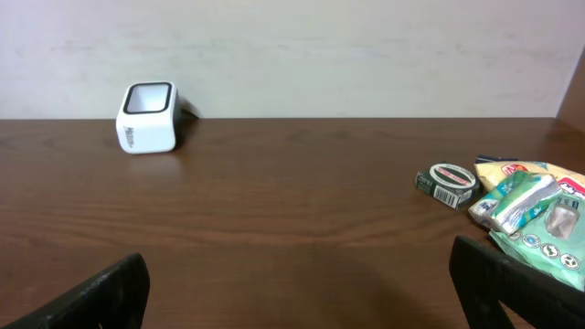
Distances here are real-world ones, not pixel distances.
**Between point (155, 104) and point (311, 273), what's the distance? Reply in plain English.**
~37.6 centimetres

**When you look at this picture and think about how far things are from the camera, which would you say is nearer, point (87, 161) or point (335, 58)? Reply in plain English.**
Looks like point (87, 161).

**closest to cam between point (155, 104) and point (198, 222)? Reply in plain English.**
Should be point (198, 222).

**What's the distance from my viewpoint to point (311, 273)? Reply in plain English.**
I'd estimate 28.7 centimetres.

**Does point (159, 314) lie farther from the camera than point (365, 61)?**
No.

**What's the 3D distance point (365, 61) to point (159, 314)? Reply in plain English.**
It comes to 51.0 centimetres.

